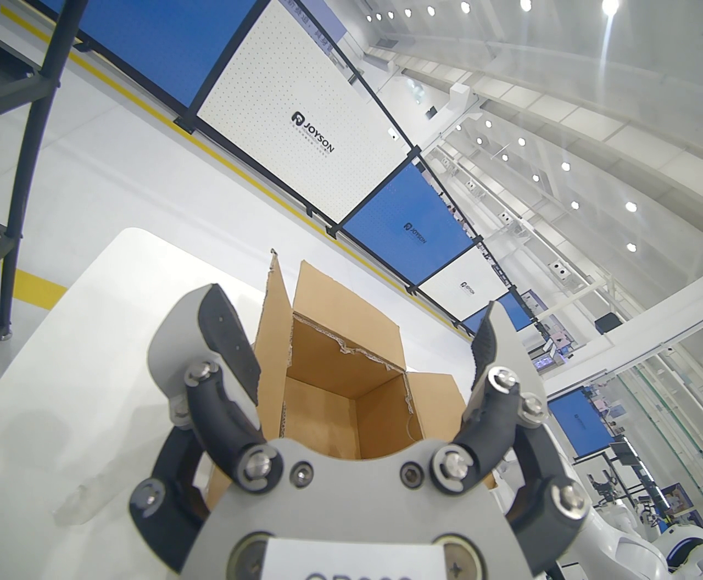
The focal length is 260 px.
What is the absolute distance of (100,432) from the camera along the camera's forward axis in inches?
11.10

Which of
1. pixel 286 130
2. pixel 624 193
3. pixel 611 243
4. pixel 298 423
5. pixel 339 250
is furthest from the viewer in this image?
pixel 611 243

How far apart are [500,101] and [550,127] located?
1.207m

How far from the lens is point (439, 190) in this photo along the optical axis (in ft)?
8.808

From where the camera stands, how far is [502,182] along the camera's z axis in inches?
254.04

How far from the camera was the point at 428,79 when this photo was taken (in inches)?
236.93

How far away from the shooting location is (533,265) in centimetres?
588.6

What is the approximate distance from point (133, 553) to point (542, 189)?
313.12 inches

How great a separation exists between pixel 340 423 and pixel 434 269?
3088mm

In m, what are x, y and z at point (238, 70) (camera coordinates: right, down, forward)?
(-0.825, -1.531, 1.732)

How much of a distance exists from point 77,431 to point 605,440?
6622mm

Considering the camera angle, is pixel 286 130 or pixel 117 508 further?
pixel 286 130

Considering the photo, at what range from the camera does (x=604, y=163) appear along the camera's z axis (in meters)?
4.801

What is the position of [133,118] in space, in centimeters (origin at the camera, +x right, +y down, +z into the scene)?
(-139.1, -106.4, 151.8)

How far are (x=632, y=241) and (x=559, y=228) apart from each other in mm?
1426

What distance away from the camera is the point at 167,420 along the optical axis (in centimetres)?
34.0

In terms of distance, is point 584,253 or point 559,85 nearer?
point 559,85

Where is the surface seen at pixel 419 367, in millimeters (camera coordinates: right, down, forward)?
(613, 758, 2565)

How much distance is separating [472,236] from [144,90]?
3.302 metres

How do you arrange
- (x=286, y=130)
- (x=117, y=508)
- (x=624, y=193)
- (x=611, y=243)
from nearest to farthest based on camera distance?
(x=117, y=508) < (x=286, y=130) < (x=624, y=193) < (x=611, y=243)

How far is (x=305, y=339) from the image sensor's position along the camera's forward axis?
0.460 m

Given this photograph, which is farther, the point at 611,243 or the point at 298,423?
the point at 611,243

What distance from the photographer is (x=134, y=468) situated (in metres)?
0.286
